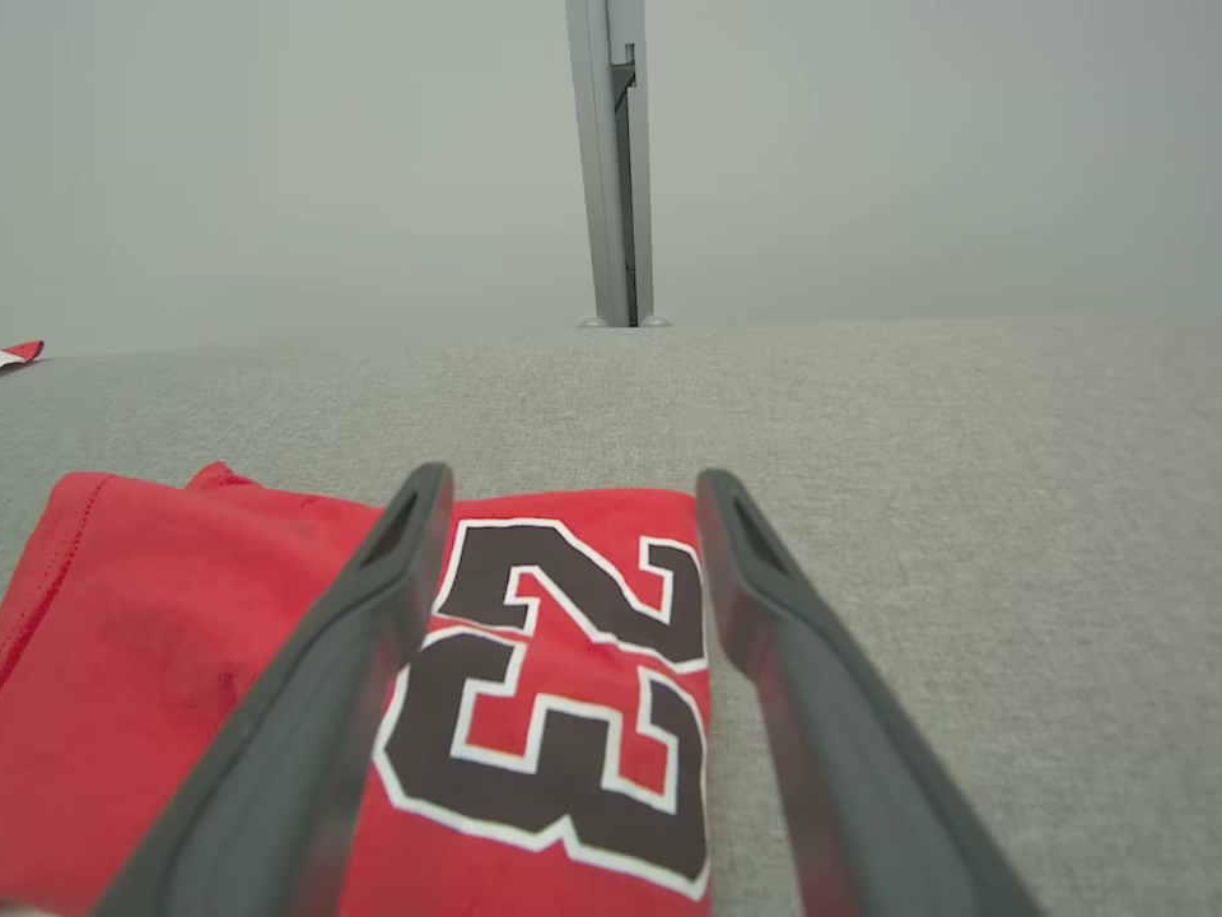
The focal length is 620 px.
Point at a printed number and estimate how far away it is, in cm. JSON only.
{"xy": [536, 797], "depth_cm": 12.1}
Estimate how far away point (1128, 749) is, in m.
0.147
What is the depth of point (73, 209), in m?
0.729
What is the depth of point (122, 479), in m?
0.199
